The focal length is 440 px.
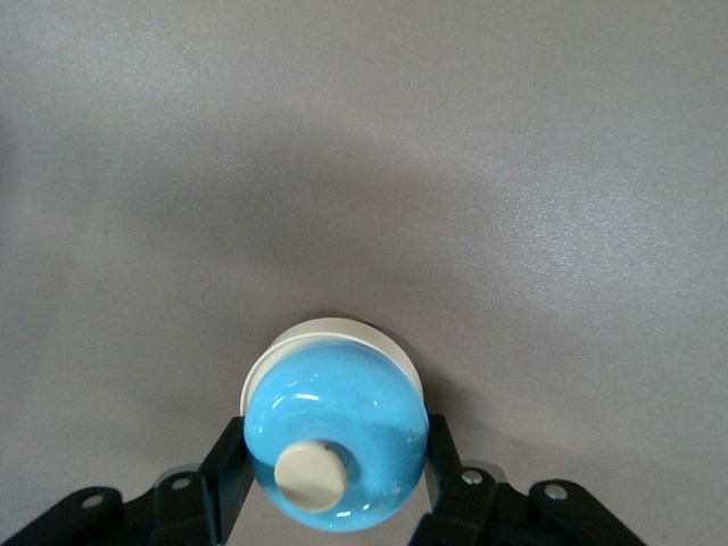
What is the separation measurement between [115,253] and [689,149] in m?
0.20

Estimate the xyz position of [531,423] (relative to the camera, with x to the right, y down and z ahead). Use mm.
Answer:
(59, 54, 157)

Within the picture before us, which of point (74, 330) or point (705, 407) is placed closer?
point (705, 407)

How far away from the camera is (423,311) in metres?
0.16

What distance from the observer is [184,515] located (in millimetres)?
96

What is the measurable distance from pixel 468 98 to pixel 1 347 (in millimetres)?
204

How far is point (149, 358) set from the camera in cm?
17.0

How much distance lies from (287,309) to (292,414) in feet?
0.15

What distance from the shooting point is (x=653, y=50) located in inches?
5.33

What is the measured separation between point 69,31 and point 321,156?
101 mm

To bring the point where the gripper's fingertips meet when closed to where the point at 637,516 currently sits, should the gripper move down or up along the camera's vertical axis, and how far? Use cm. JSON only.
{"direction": "down", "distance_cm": 2.8}

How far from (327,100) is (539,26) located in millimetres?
72

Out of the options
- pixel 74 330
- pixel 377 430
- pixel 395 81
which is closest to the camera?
pixel 377 430

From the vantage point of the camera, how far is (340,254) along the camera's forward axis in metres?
0.16

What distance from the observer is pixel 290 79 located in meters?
0.15

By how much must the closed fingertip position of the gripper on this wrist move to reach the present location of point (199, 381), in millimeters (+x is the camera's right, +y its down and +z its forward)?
(-54, -19, 5)

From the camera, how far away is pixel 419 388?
0.494 feet

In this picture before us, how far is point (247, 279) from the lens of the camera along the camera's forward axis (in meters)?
0.16

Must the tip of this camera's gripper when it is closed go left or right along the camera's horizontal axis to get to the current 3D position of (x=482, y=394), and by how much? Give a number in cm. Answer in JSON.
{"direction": "right", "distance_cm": 5.2}

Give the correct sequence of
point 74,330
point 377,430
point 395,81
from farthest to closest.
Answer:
point 74,330, point 395,81, point 377,430

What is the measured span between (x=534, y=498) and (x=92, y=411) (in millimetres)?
167

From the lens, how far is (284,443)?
122 mm

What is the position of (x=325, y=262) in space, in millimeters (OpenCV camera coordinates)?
(-15, -4, 157)

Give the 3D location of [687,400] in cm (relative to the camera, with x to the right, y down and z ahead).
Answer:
(11.0, 4.3, 15.0)

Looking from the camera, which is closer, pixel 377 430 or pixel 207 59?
pixel 377 430

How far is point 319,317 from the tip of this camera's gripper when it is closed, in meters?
0.04
